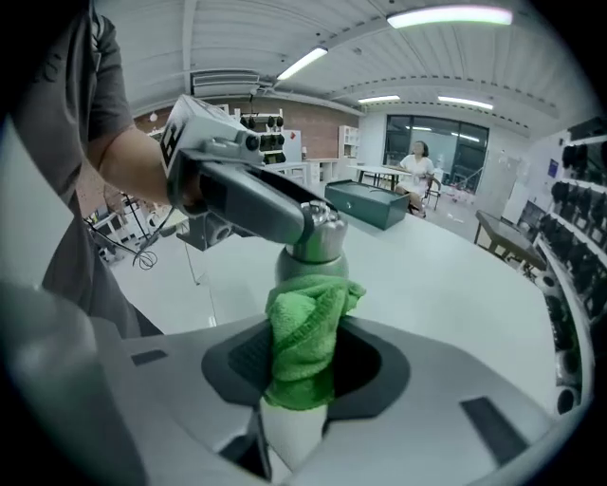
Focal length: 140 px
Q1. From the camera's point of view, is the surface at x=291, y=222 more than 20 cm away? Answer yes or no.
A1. No

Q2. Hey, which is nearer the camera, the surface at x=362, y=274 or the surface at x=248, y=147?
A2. The surface at x=248, y=147 is the nearer one.

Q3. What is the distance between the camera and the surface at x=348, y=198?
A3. About 41.5 cm.

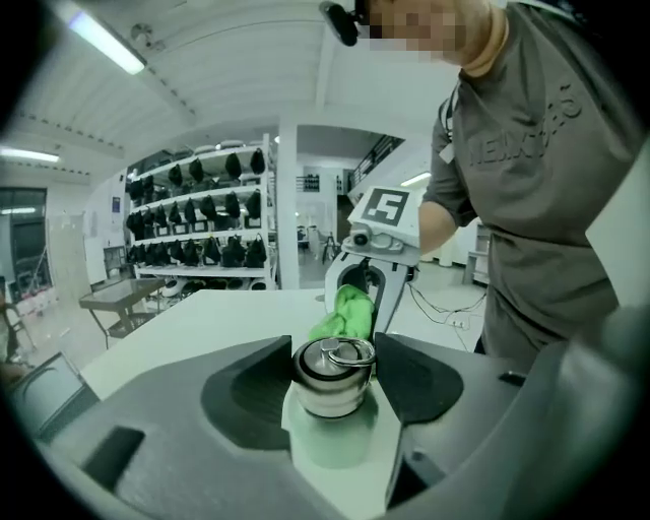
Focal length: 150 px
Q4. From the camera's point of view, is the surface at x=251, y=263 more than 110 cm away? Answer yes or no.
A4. Yes

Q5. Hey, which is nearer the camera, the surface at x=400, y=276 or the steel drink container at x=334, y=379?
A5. The steel drink container at x=334, y=379 is the nearer one.

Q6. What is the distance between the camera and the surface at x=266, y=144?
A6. About 124.9 cm.

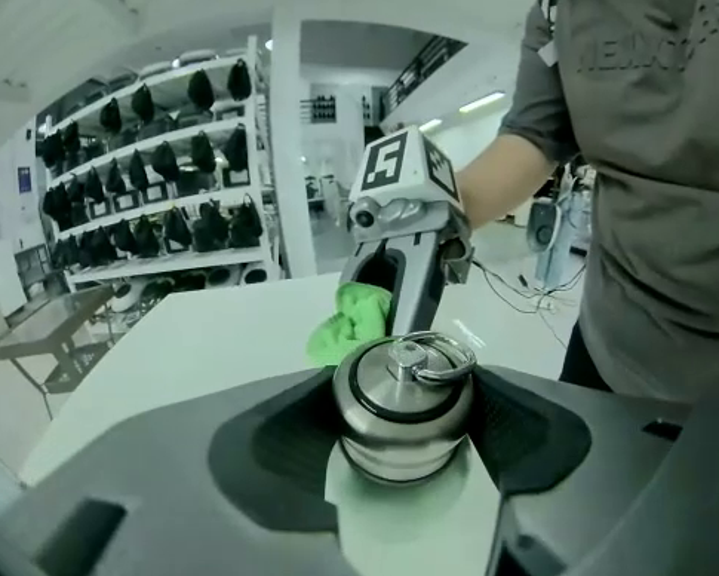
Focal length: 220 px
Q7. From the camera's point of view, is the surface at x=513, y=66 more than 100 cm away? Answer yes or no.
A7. Yes

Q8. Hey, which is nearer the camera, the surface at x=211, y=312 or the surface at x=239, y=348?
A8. The surface at x=239, y=348 is the nearer one.

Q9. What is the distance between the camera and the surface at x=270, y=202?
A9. About 178.6 cm.

